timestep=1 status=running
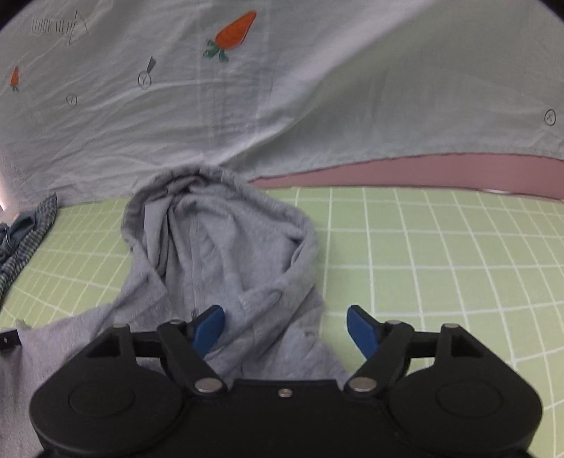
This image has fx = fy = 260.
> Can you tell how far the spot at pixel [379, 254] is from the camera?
0.222 m
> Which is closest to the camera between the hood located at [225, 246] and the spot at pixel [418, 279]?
the spot at pixel [418, 279]
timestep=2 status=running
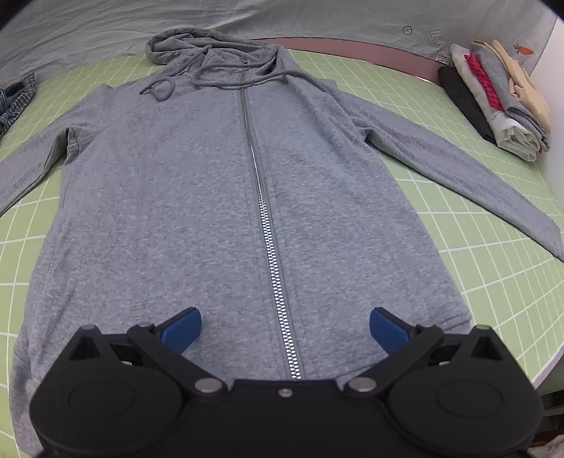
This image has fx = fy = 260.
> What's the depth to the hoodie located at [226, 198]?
0.201 m
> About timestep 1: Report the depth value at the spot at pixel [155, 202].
0.276 m
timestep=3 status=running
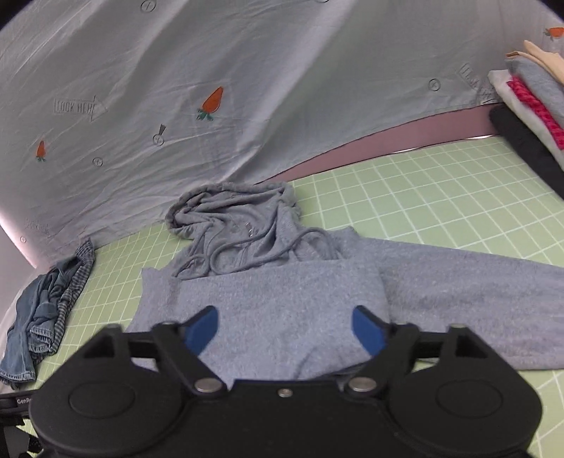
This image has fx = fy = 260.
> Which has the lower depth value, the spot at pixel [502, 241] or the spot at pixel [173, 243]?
the spot at pixel [502, 241]
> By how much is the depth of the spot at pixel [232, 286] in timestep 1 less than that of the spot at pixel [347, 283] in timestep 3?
0.051 m
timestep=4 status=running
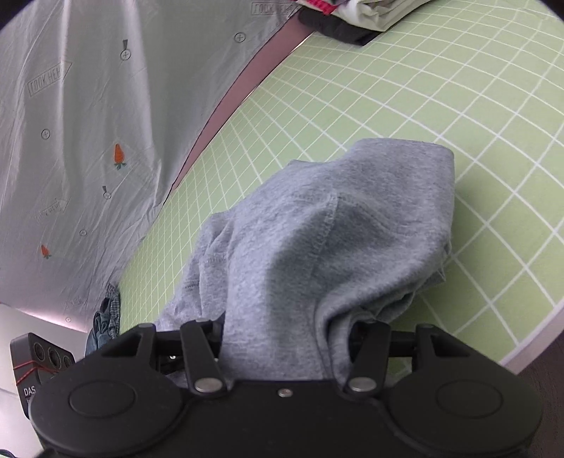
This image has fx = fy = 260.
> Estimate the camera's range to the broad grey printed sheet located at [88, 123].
0.454 m
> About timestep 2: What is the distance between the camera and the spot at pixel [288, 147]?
0.237 m
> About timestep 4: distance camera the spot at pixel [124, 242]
0.754 m
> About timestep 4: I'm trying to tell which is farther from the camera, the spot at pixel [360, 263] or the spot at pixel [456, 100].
the spot at pixel [456, 100]
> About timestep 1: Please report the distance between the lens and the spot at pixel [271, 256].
0.228 m
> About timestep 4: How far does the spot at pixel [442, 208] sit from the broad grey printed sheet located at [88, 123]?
0.719 m
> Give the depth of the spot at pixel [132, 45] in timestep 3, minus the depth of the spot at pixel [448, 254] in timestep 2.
0.068 m
